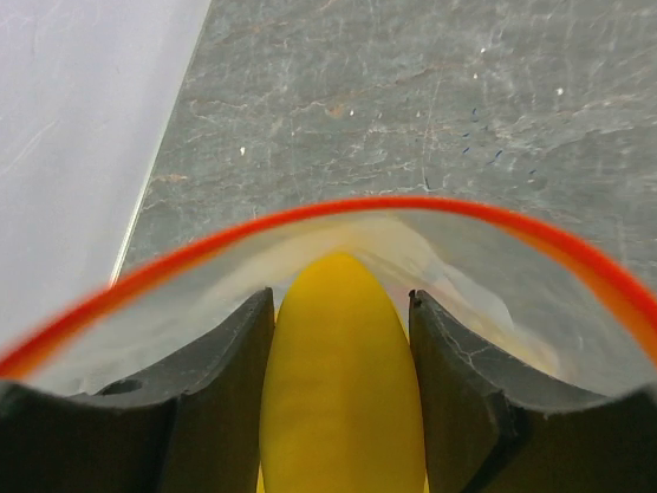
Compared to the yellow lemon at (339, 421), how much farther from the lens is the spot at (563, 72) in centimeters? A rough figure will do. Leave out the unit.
23
